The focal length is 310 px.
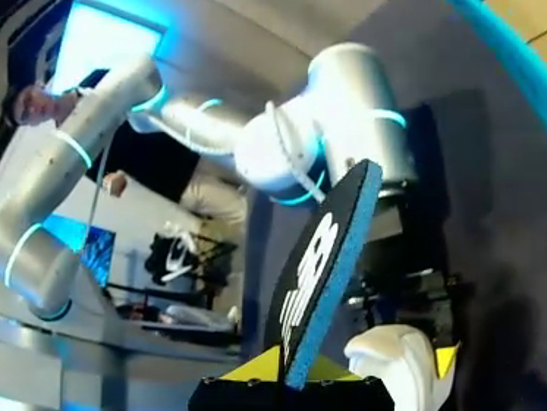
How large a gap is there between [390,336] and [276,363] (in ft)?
0.619

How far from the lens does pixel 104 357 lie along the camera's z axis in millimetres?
595

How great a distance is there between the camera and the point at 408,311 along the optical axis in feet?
1.083

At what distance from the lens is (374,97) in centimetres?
30.8

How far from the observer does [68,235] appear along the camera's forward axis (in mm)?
2257

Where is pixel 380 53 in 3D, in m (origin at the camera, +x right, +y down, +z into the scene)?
(0.207, -0.308, 0.539)

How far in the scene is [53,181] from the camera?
428 millimetres

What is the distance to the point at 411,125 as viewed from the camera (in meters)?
0.423

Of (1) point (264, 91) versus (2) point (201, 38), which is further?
(1) point (264, 91)

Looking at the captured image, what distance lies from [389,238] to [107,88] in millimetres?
539

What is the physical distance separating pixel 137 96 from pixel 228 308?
82.29 inches

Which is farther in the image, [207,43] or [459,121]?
[207,43]

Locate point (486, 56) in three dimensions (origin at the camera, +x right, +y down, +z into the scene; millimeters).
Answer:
(297, -224, 329)

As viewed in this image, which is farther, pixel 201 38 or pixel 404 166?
pixel 201 38

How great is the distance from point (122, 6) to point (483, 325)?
2122 mm

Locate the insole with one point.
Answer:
(323, 257)

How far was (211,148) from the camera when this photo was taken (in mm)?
492

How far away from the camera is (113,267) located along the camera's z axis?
2582mm
